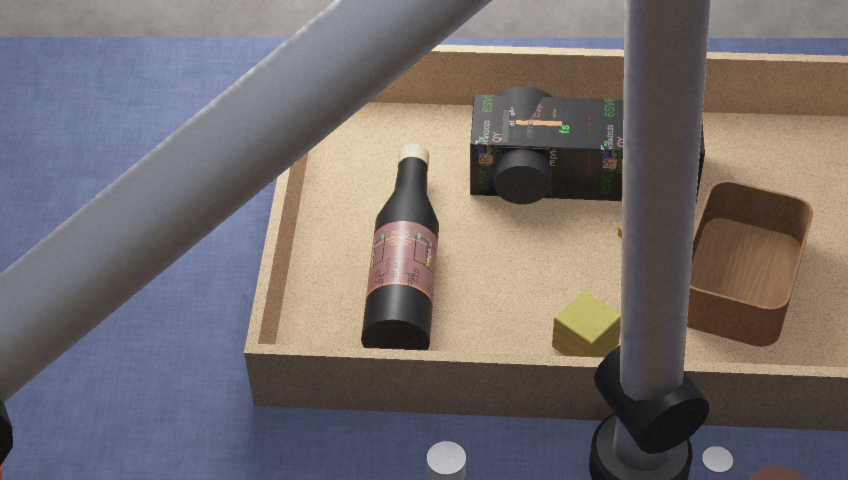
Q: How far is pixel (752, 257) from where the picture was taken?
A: 1.32 meters
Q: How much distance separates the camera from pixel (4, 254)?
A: 1.35 meters
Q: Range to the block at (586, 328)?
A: 1.22 meters
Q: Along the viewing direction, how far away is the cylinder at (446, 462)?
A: 1.16 meters
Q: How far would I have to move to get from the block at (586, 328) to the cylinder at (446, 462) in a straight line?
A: 0.17 meters
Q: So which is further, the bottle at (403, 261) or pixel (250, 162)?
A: the bottle at (403, 261)
